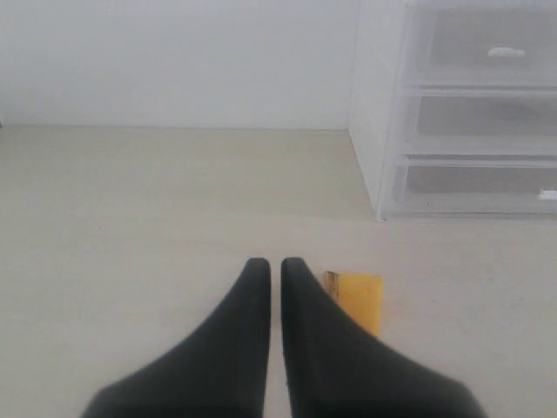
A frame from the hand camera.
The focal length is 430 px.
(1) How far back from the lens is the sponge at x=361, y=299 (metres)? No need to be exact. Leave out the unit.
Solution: 0.34
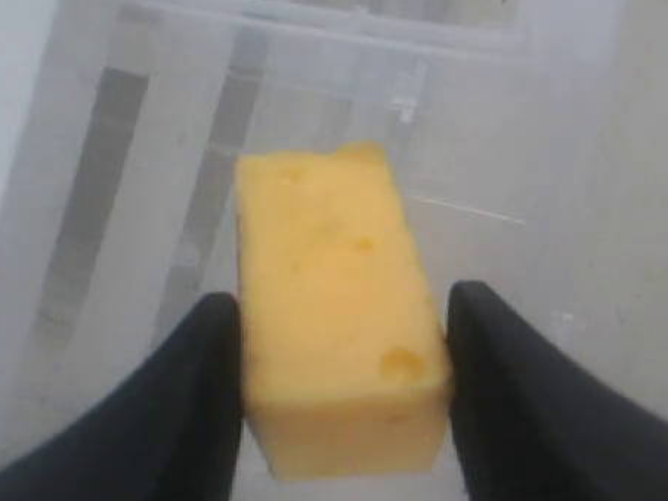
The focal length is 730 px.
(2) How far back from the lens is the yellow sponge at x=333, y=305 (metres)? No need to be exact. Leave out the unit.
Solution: 0.13
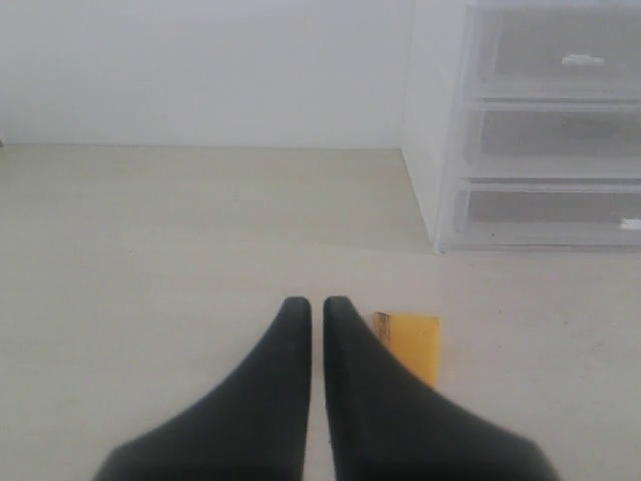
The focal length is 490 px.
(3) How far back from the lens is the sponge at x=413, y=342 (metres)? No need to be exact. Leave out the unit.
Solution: 0.34
